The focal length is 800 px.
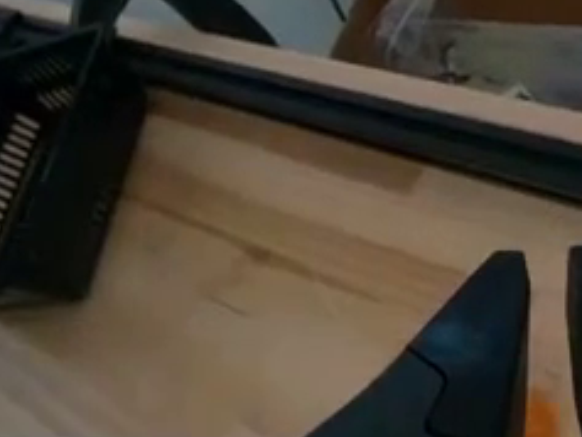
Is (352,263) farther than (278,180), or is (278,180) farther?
(278,180)

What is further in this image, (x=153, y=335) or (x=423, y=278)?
(x=153, y=335)

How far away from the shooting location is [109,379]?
41.9 cm

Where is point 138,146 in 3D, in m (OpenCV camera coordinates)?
(-0.085, -0.043, 0.493)

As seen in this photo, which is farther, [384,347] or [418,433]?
[384,347]

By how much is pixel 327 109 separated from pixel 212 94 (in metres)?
0.089

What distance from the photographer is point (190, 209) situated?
0.440 m

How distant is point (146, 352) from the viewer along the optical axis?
16.25 inches

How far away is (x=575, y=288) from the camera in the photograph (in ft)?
0.317

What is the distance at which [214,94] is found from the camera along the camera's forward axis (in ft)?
1.490

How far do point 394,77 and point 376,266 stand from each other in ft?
0.312

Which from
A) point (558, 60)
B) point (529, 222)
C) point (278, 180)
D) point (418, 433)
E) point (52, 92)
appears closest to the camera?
point (418, 433)

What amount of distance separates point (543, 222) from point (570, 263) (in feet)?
0.724

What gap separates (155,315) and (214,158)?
0.087 metres

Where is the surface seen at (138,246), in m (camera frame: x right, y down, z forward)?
(-0.076, 0.014, 0.451)

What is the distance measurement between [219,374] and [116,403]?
0.194ft

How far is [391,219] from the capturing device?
0.357 meters

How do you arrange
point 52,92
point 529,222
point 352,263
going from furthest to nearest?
point 52,92 → point 352,263 → point 529,222

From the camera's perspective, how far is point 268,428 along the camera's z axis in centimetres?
35.0

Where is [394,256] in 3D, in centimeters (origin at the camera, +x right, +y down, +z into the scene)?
(4.5, 1.6, 34.8)

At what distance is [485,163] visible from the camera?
0.329m

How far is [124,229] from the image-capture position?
464mm

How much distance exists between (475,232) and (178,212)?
0.581ft
